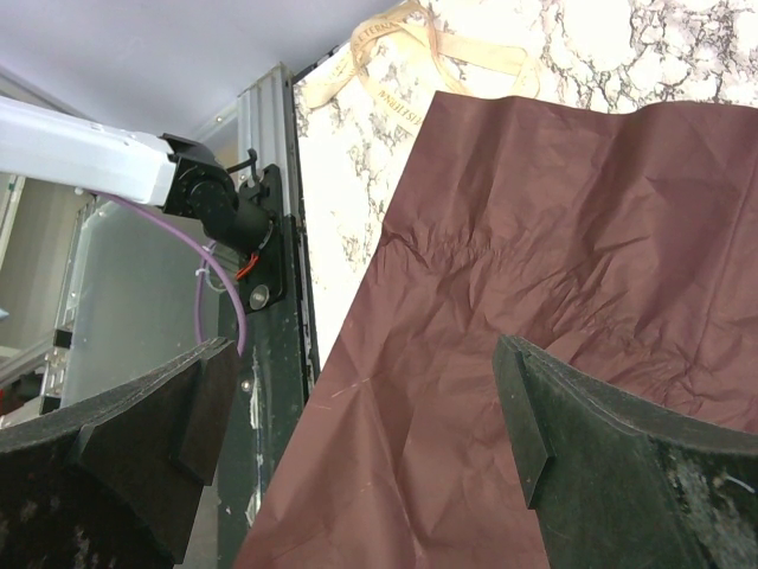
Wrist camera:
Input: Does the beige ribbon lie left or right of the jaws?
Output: right
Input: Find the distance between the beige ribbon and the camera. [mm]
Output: about 454 mm
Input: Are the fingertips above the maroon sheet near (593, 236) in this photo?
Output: no
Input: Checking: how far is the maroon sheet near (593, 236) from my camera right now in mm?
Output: about 345 mm
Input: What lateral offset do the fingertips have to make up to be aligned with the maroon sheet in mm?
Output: 165 mm to the right
